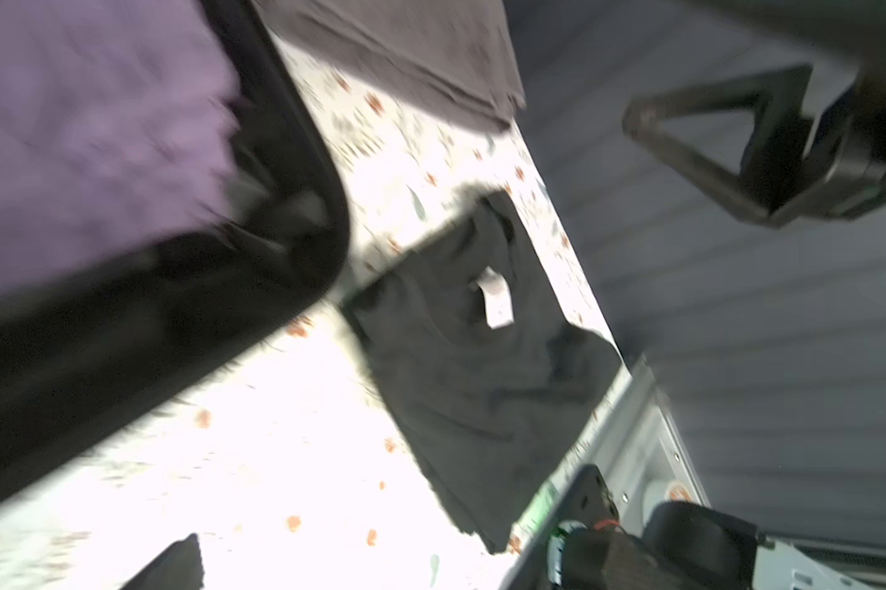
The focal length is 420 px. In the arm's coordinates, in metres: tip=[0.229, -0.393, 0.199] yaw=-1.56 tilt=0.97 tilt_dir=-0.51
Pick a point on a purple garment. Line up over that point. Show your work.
Purple garment: pixel (20, 81)
Spot straight below the gripper: (204, 514)
Error right in the image ≈ -0.106 m
Error up in the image ≈ 0.156 m
Image right, in the arm's axes = (cos(yaw), sin(yaw)) = (cos(-1.56), sin(-1.56)) = (0.011, -1.000)
Image up, in the arm's axes = (-sin(yaw), cos(yaw)) = (1.000, 0.011)
Move = error right × image right + error up × image up = -0.106 × (0.011, -1.000) + 0.156 × (1.000, 0.011) = (0.155, 0.108) m
New position = tip + move = (0.229, -0.393) + (0.155, 0.108) = (0.384, -0.285) m
Length of the move = √(0.155² + 0.108²) = 0.189 m
Lined up to begin with (within 0.02 m)? 0.189 ≥ 0.02, so no
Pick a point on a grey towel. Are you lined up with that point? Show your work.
Grey towel: pixel (396, 11)
Spot straight below the gripper: (204, 514)
Error right in the image ≈ 0.091 m
Error up in the image ≈ 0.375 m
Image right, in the arm's axes = (cos(yaw), sin(yaw)) = (cos(-1.56), sin(-1.56)) = (0.011, -1.000)
Image up, in the arm's axes = (-sin(yaw), cos(yaw)) = (1.000, 0.011)
Move = error right × image right + error up × image up = 0.091 × (0.011, -1.000) + 0.375 × (1.000, 0.011) = (0.376, -0.087) m
New position = tip + move = (0.229, -0.393) + (0.376, -0.087) = (0.605, -0.480) m
Length of the move = √(0.376² + (-0.087)²) = 0.386 m
Lined up (within 0.02 m)? 0.386 ≥ 0.02, so no
